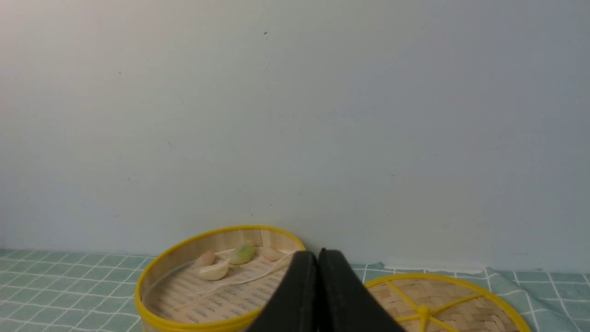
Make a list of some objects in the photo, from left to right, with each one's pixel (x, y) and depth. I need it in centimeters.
yellow rimmed woven basket: [169, 296], 65.0 cm
beige food piece: [207, 258], 72.3 cm
beige food piece: [215, 272], 68.0 cm
green food piece: [244, 253], 73.1 cm
beige food piece: [270, 254], 73.0 cm
yellow rimmed woven lid: [421, 302], 57.0 cm

